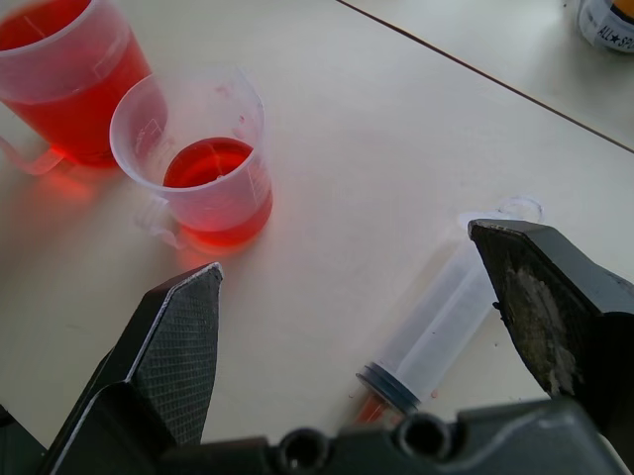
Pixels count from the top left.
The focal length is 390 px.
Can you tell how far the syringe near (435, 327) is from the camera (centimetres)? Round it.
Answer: 24 cm
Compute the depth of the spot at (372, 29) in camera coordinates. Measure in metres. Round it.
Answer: 0.33 m
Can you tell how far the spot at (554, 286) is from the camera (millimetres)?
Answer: 68 mm
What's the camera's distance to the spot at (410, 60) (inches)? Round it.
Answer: 13 in
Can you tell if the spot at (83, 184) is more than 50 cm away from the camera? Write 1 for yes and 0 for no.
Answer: 0
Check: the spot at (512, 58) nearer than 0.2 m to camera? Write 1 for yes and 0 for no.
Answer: 0
